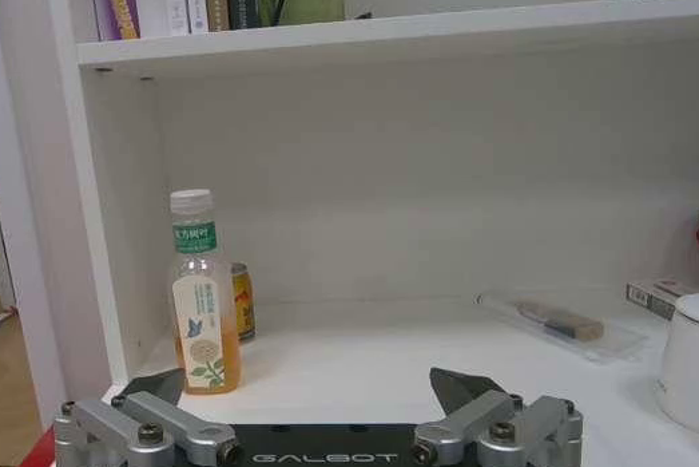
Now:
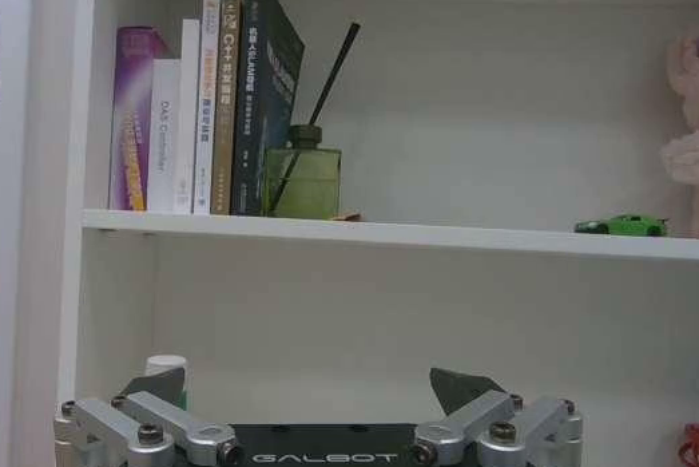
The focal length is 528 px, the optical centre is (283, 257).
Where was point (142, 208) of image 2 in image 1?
[136, 37]
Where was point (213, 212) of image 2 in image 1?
[212, 31]
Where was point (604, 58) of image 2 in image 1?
out of view
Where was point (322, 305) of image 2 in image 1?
[335, 133]
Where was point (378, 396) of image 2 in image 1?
[399, 218]
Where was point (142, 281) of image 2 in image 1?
[148, 130]
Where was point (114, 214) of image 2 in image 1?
[108, 47]
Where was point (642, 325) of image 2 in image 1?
[665, 113]
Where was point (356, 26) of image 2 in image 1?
out of view
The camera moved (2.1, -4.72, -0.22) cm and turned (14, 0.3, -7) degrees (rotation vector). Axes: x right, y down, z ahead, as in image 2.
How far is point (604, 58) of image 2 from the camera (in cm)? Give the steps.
Same point in image 1: out of view, so can't triangulate
Depth by eye ~ 70.3 cm
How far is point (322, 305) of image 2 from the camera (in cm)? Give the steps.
Same point in image 1: (335, 133)
Lens distortion: small
Without the rotation = (335, 133) rotated by (-14, -0.3, 7) degrees = (338, 271)
Shift in y = 271 - 305 = -34 px
Pixels from centre = 271 - 257 = 14 px
Depth = (focal length * move down - pixels from centre * move ahead) / shift = (528 * (-4.72) - 14 * (-0.22)) / (-34) = (-2492.16 - (-3.08)) / (-34) = -2489.08 / (-34) = 73.2 cm
